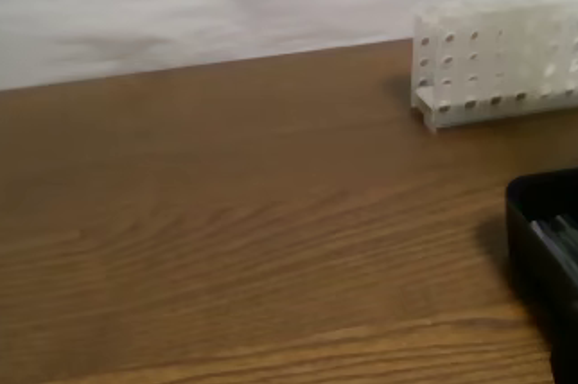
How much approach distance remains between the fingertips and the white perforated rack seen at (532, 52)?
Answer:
approx. 14.9 in
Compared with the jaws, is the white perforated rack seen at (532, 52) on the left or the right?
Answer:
right
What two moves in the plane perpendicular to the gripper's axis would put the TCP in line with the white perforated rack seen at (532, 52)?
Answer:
right: 8.0 in, then down: 3.2 in
